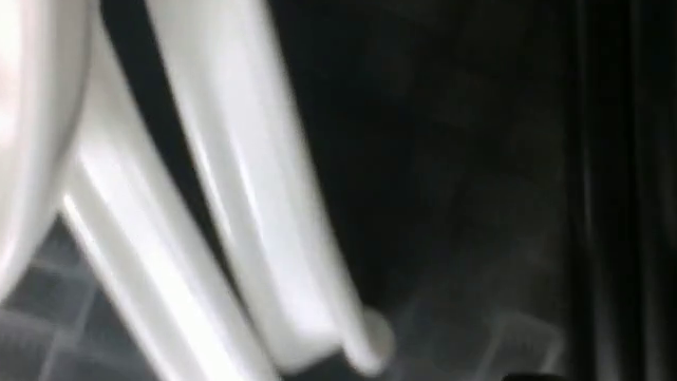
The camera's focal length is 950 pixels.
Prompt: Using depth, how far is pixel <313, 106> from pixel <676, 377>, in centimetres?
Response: That's roughly 6cm.

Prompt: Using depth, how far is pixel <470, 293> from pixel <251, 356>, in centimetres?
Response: That's roughly 4cm.

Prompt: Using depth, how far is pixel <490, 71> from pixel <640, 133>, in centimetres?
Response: That's roughly 2cm.

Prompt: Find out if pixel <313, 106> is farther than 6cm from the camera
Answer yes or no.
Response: Yes

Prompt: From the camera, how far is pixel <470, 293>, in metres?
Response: It's about 0.13m away.

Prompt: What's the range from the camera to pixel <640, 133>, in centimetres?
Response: Pixel <640, 133> sits about 13cm away.

